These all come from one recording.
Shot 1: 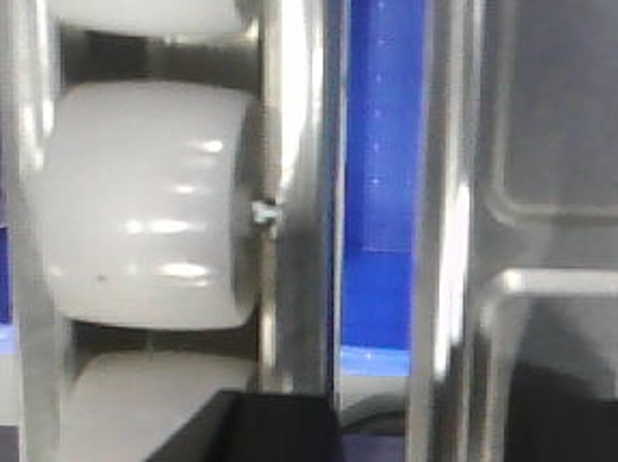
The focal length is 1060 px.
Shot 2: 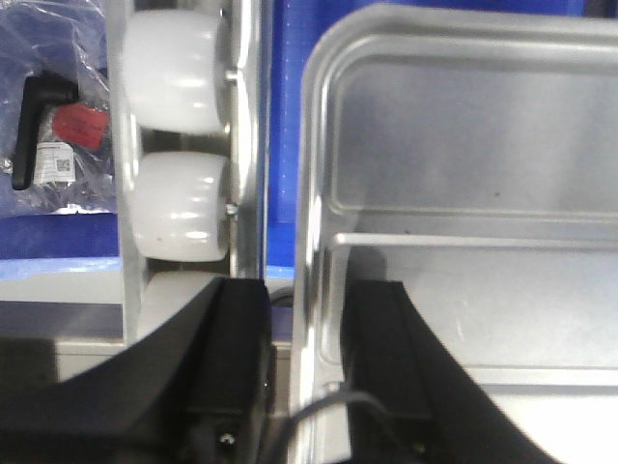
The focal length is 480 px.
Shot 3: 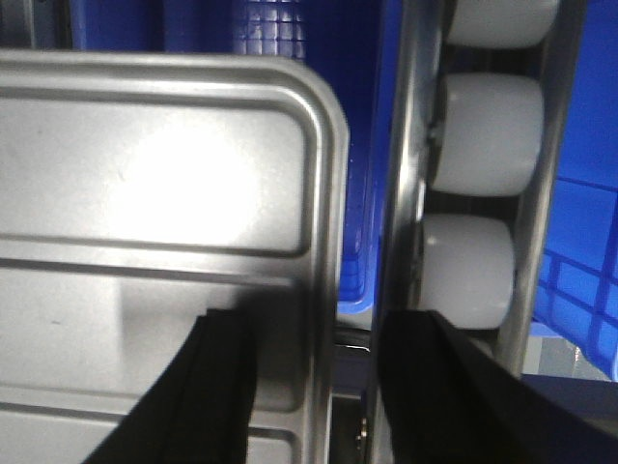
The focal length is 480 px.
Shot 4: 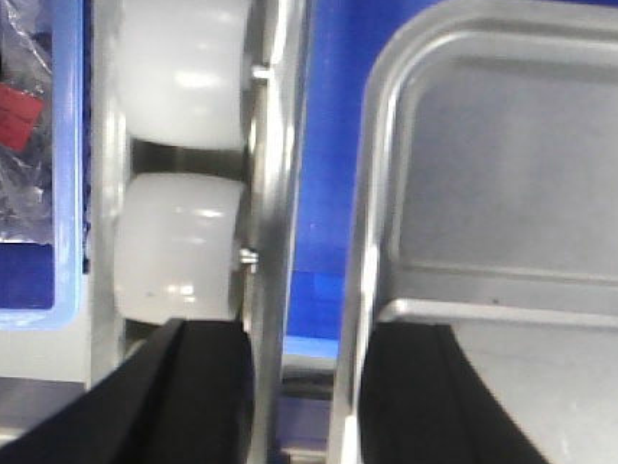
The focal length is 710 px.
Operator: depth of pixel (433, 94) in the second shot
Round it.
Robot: around 4in
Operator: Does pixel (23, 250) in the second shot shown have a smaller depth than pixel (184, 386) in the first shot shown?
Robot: no
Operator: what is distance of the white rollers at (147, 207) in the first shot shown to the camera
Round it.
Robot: around 5in
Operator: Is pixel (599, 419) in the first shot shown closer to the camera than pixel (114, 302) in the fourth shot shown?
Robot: yes
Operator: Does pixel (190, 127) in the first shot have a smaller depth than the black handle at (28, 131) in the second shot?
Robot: yes
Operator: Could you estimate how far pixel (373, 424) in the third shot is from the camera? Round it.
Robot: around 6in
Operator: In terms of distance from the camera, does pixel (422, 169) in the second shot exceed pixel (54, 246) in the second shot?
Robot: no
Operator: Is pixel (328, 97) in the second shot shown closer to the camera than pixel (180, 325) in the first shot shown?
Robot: yes
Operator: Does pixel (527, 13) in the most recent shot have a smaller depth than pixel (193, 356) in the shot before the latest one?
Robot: no
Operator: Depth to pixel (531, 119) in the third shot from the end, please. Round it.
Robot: around 4in
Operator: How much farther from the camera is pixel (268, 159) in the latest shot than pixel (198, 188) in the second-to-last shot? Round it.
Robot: 1in
